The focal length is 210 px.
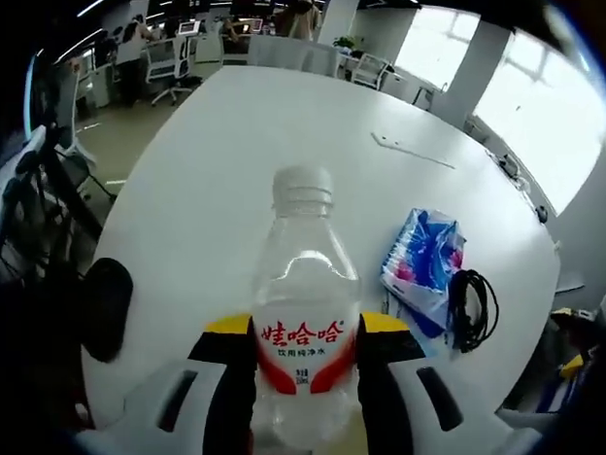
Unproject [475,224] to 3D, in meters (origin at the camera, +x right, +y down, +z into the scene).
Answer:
(0.364, -0.006, 0.321)

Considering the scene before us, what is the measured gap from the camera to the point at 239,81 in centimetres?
49.6

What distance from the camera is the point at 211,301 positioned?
0.512 ft

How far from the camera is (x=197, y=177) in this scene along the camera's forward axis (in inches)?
9.16

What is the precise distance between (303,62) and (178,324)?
106.0cm

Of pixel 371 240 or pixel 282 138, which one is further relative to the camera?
pixel 282 138

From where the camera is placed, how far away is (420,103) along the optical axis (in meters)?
2.40

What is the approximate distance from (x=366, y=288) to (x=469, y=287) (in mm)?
186

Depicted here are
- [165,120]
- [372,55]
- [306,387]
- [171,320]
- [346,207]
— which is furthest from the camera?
[372,55]

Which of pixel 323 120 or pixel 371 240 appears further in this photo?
pixel 323 120

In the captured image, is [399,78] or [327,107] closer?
[327,107]

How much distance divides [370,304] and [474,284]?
17.7 centimetres

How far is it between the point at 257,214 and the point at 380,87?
3454 mm

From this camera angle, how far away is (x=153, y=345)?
117 millimetres

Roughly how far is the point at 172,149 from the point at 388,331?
343 mm

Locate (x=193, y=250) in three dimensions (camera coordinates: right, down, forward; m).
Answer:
(-0.106, 0.022, 0.178)

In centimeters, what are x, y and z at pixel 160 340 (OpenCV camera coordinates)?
(-12.0, 9.5, 12.2)

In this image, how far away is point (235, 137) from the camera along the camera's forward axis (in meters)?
0.30

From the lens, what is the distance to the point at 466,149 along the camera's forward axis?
69.2 centimetres

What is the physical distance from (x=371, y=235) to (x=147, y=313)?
25.3 cm

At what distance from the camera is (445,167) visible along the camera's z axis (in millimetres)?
436

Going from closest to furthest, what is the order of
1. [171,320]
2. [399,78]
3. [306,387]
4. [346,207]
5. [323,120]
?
[306,387] < [171,320] < [346,207] < [323,120] < [399,78]

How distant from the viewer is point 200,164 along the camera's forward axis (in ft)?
0.81
